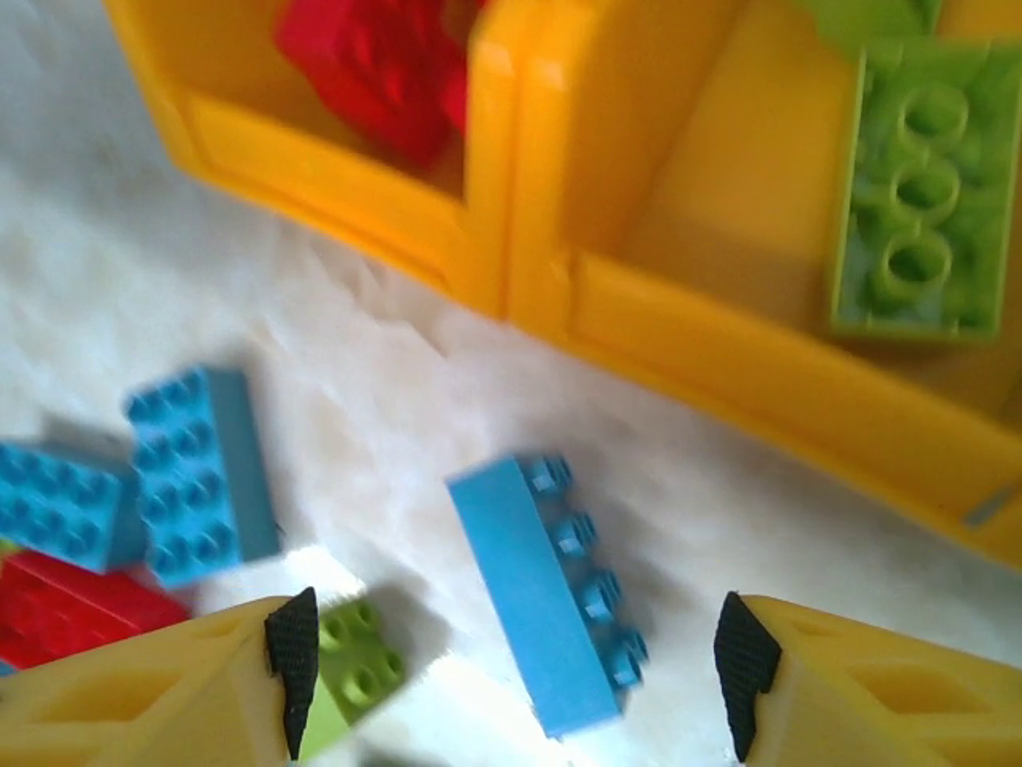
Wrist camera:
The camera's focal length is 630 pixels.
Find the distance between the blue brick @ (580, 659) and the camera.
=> 14.0 cm
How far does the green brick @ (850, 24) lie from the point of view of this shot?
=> 14.6 cm
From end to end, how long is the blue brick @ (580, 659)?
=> 6.2 cm
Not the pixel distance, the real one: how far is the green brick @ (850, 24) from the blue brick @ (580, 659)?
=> 15.9 cm
